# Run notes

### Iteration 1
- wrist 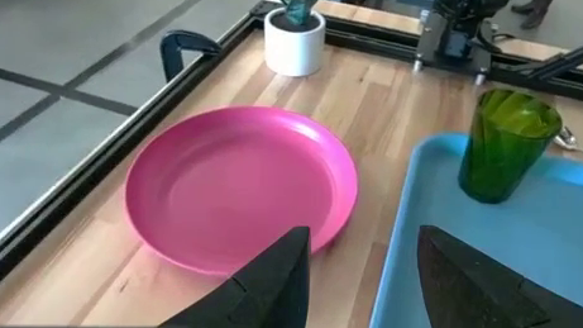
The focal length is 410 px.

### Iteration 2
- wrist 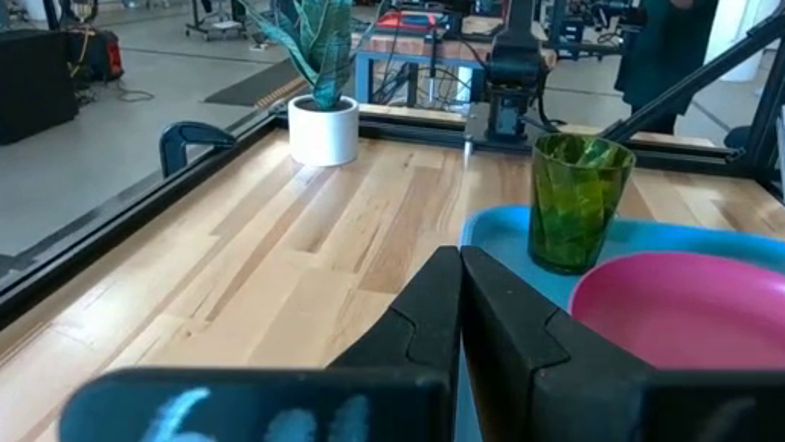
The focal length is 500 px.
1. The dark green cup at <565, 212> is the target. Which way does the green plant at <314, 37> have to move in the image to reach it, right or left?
right
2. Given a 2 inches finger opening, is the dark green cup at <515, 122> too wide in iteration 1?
yes
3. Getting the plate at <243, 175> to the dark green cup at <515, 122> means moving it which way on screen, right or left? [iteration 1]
right
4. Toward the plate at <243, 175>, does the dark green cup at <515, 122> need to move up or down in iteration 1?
down
